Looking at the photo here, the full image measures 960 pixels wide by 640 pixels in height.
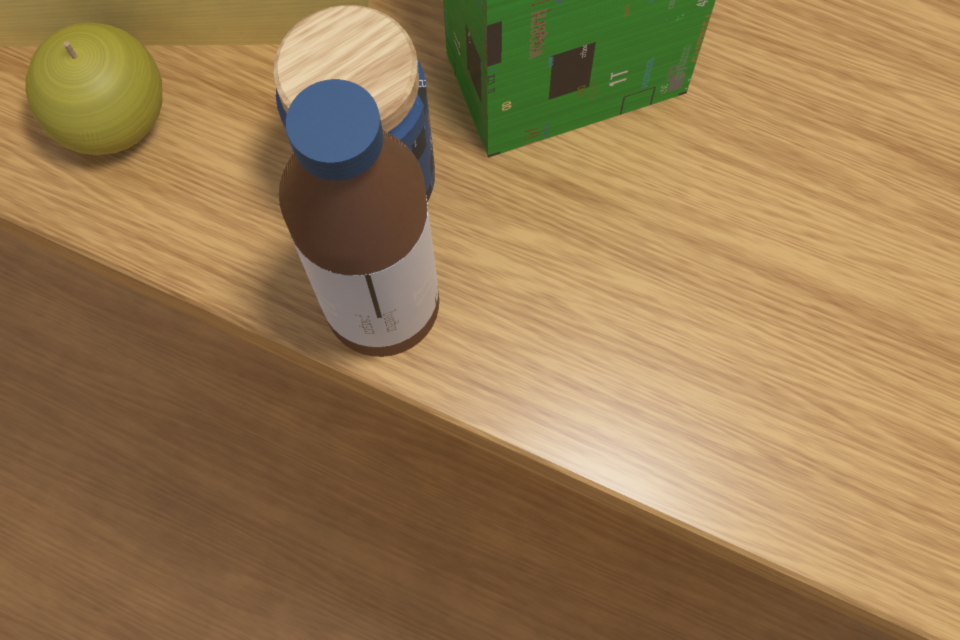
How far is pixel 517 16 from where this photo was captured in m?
0.44

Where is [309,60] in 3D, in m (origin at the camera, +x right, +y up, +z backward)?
(-0.067, 0.102, -0.444)

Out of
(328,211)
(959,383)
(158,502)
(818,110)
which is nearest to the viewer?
(328,211)

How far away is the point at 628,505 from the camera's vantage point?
49.6 centimetres

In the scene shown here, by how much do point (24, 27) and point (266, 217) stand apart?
15.4 cm

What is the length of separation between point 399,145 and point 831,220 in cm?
23.5

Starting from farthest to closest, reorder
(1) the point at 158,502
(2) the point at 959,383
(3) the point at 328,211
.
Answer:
(1) the point at 158,502 → (2) the point at 959,383 → (3) the point at 328,211

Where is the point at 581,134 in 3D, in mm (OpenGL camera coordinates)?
(49, 90, -548)

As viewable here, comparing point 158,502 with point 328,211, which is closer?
point 328,211

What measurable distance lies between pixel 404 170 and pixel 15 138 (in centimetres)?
25.6

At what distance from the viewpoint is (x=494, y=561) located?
4.238 ft

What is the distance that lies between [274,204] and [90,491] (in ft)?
2.95

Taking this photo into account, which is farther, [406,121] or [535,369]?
[535,369]

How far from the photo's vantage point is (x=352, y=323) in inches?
18.56

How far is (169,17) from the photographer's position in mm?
544

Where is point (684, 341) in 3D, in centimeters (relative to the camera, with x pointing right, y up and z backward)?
(9.3, -1.0, -51.3)

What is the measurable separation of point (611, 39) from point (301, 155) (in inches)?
7.05

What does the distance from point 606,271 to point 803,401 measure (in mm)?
106

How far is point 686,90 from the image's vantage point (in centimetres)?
55.1

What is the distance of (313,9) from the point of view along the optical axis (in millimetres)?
538

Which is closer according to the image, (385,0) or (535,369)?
(535,369)

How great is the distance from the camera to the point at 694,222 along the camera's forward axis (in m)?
0.53

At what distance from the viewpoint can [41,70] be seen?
1.650 feet
